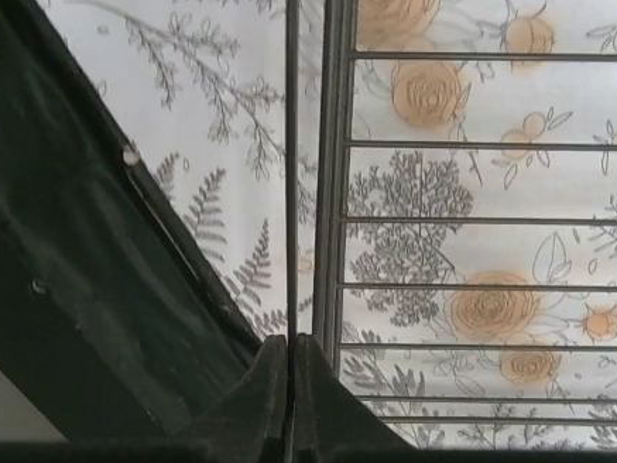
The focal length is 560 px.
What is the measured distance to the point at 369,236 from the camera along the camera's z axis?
9.65 inches

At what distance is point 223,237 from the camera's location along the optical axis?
24.7cm

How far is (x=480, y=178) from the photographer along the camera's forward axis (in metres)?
0.232

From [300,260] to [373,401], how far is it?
9.4cm

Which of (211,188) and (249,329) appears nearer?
(211,188)

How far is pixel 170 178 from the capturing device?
235mm

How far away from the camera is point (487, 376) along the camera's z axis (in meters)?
0.278

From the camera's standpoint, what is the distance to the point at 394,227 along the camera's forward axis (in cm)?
24.3

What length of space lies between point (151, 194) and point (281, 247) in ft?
0.199

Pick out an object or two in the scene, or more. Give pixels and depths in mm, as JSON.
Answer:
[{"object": "rack", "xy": [292, 355], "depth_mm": 124}]

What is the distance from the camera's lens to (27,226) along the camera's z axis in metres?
0.245

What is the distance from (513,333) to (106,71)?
214 mm

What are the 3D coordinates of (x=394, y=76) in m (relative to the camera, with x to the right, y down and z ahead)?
(0.033, -0.058, 0.215)

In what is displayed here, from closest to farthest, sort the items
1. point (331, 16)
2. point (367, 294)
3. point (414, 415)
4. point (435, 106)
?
1. point (331, 16)
2. point (435, 106)
3. point (367, 294)
4. point (414, 415)

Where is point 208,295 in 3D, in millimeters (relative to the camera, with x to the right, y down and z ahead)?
(-47, 31, 261)

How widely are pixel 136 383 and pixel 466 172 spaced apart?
0.194 metres

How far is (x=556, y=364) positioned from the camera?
27.4 centimetres

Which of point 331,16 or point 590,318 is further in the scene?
point 590,318
